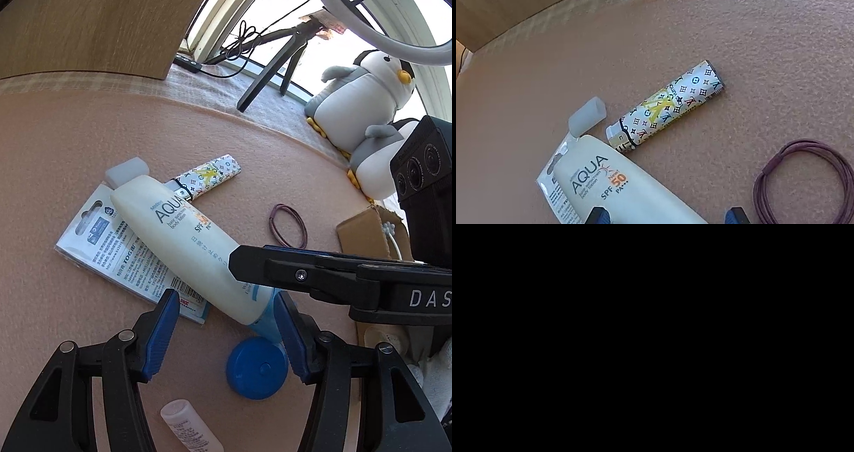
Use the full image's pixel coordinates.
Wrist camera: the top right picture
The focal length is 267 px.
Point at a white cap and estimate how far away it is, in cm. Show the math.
Position in the image: (587, 117)
Opposite edges: (568, 130), (605, 103)
Size in the image = sqrt((605 - 568)**2 + (130 - 103)**2) = 46 px
True size ~ 3.5 cm
Distance = focal length * true size / size in the image = 267 * 3.5 / 46 = 20.3 cm
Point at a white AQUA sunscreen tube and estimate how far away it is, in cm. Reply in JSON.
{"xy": [629, 203], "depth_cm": 13.0}
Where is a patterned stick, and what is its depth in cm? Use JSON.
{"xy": [668, 107], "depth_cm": 15.7}
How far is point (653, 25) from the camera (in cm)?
19.8
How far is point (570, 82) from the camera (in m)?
0.233
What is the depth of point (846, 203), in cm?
10.2
